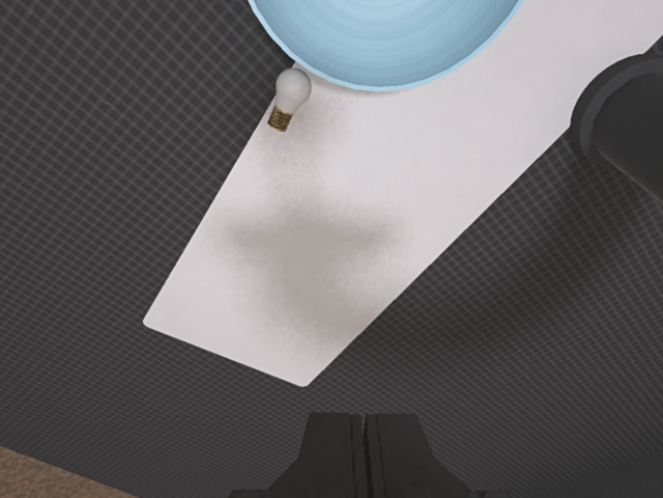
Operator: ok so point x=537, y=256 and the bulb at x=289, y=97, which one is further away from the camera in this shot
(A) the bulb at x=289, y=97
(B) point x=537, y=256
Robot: (B) point x=537, y=256
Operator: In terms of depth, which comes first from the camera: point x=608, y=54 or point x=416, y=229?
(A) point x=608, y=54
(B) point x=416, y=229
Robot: (A) point x=608, y=54
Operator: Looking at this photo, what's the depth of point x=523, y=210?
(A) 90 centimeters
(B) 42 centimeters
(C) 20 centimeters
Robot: (B) 42 centimeters
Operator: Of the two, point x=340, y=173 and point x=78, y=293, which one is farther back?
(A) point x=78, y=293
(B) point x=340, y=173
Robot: (A) point x=78, y=293
